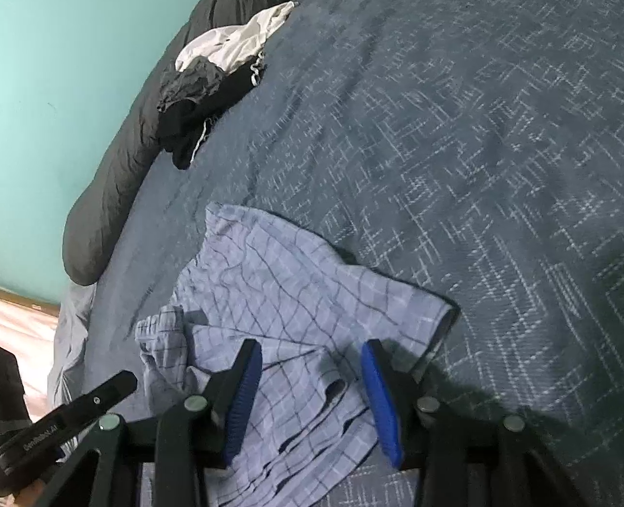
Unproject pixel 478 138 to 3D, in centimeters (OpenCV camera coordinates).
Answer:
(8.1, -5.7, 12.2)

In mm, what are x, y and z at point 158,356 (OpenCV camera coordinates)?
(-138, 90, 229)

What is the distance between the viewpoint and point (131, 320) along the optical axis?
449 millimetres

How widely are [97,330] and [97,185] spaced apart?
1.756 feet

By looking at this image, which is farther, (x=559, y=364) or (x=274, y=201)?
(x=274, y=201)

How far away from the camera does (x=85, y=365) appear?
2.909ft

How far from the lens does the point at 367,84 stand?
0.200 meters

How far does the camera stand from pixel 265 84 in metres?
0.381

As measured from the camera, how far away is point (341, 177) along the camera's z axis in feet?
0.606

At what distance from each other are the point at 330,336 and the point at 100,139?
4.357 ft

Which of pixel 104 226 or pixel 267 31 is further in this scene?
pixel 104 226

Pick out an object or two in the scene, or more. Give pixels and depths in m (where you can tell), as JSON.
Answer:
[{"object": "teal wall", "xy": [47, 61]}, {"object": "shorts", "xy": [293, 297], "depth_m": 0.172}]

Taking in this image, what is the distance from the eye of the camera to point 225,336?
0.674 ft

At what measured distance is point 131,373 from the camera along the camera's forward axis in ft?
0.607

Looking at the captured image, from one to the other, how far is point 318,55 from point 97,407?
393mm

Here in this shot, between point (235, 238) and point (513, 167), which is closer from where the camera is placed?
point (513, 167)

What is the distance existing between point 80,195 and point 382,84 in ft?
4.472

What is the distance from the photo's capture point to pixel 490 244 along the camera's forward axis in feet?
0.337
